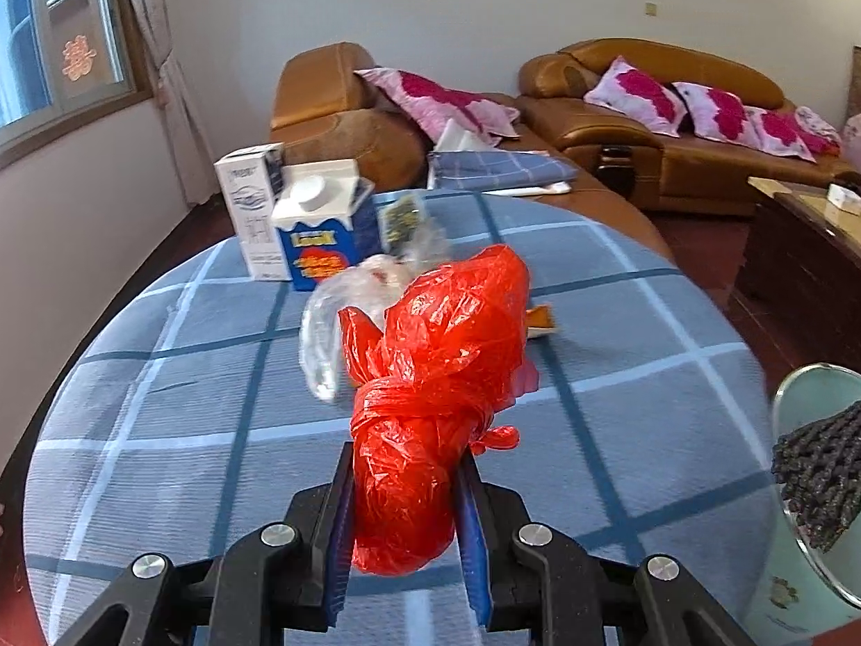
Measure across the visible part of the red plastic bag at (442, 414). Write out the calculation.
Real span ≈ 7.0 cm
Endpoints: (434, 269), (450, 541)
Span in the image = sqrt((450 - 434)^2 + (541 - 269)^2) = 272 px
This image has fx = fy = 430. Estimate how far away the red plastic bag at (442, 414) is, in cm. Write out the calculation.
Distance from the camera = focal length * real span / span in the image = 430 * 7.0 / 272 = 11.1 cm
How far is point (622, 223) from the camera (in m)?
0.876
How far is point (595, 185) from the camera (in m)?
1.057
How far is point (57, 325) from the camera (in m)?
1.196
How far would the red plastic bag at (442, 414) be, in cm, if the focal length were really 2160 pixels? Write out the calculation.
Distance from the camera = focal length * real span / span in the image = 2160 * 7.0 / 272 = 55.6 cm
